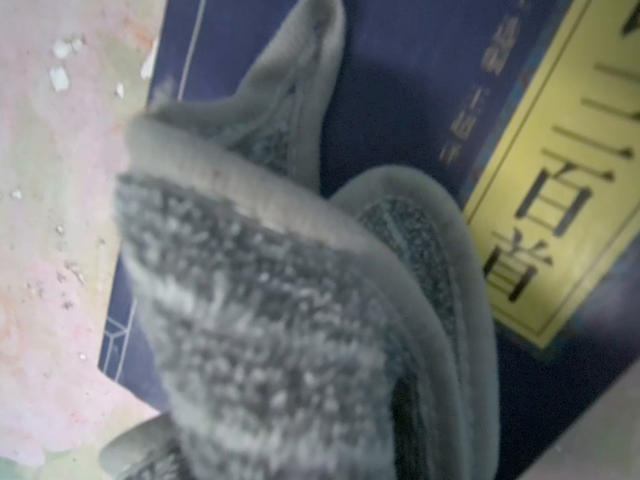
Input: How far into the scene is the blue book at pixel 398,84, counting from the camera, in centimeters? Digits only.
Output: 7.8
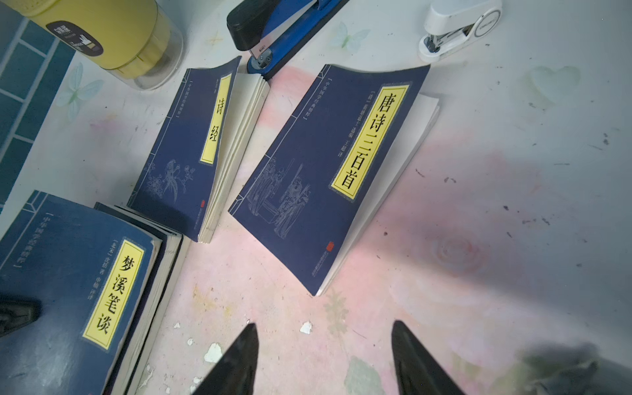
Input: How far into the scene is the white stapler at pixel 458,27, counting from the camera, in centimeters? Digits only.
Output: 19.6
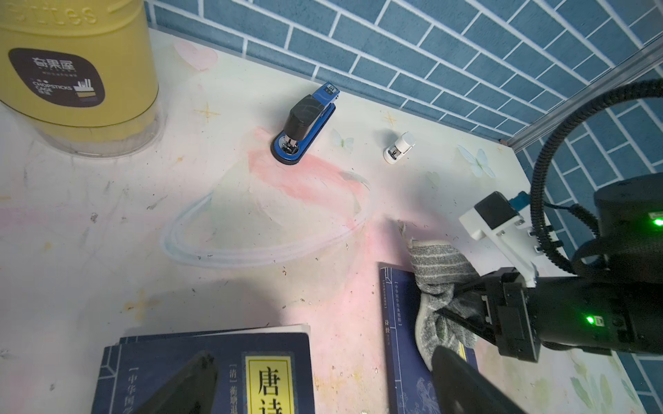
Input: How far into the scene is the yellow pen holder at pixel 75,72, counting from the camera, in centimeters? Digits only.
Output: 15.0
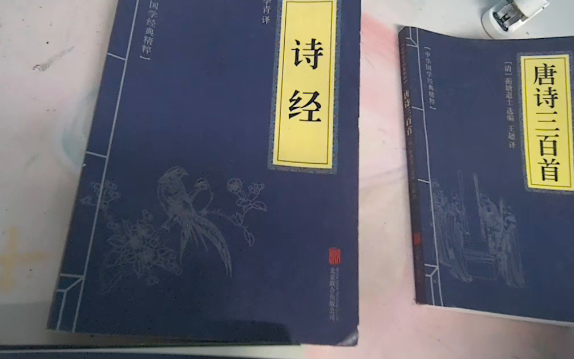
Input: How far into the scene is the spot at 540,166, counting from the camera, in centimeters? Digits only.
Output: 26.0
